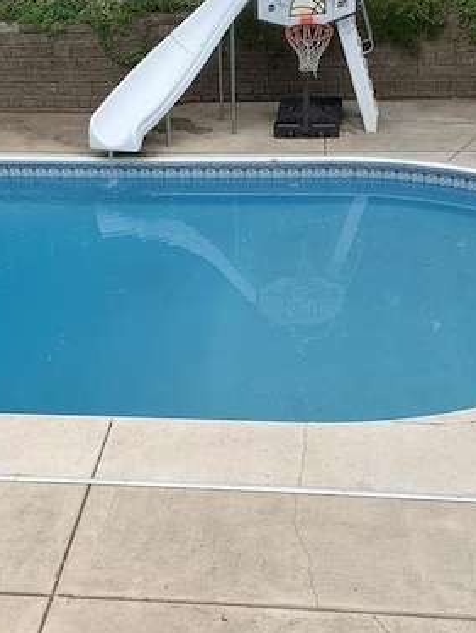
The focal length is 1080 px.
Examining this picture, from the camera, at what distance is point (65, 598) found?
4.06 meters

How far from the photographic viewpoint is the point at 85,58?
10.7m

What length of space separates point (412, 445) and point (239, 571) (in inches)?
49.1

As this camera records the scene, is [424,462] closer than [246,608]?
No

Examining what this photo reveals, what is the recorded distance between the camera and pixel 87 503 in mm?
4635

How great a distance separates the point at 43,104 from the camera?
1089cm

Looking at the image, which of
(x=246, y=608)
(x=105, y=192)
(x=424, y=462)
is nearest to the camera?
(x=246, y=608)

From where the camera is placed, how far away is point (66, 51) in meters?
10.6

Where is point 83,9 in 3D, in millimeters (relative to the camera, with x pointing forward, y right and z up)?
(10749, -1525, 3022)

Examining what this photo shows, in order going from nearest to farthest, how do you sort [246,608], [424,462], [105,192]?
[246,608], [424,462], [105,192]

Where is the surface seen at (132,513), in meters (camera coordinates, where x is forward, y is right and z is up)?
(4.56, -0.45, -0.84)

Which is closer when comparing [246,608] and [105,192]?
[246,608]

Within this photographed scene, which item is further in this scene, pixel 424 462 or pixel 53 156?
pixel 53 156

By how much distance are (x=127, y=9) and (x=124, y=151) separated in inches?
81.4

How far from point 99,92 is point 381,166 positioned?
320cm

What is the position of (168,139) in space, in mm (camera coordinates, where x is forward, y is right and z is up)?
(9691, -623, 1568)

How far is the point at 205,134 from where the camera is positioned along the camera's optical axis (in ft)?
32.5

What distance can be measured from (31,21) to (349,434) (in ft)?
22.8

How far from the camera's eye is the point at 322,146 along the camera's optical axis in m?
9.46

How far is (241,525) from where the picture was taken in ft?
14.7

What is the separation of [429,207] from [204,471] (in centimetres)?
468

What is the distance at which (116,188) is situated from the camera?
31.0 feet

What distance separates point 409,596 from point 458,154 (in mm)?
5756
